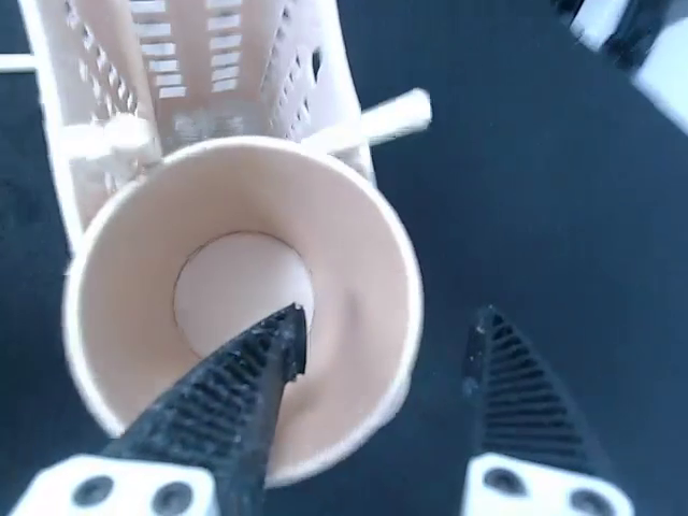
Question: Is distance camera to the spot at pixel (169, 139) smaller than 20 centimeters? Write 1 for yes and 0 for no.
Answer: 0

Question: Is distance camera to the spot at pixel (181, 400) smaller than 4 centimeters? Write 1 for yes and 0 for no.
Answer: 0

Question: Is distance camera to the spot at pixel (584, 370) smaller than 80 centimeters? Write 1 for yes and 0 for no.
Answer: 1

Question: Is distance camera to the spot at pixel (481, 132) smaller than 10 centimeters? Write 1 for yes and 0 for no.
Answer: 0

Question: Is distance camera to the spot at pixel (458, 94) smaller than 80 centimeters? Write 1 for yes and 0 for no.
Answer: 1

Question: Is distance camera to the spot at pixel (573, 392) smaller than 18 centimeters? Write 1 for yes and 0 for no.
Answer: 0

